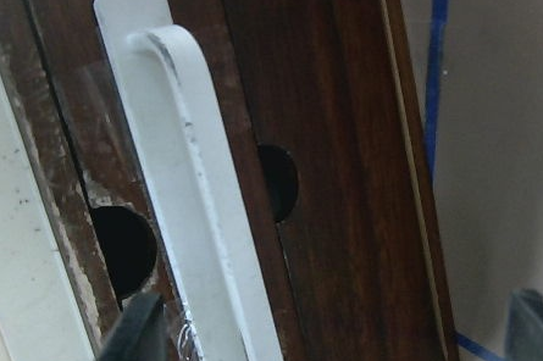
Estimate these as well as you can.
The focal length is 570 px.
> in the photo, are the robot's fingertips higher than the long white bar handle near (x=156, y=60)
No.
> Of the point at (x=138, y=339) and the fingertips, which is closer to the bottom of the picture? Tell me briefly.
The point at (x=138, y=339) is closer to the bottom edge than the fingertips.
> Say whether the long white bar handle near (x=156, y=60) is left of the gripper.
Yes.
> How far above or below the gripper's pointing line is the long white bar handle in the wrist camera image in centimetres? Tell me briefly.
Move 6.3 centimetres up.
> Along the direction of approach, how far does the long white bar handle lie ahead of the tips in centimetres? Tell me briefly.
Estimated 6.2 centimetres.
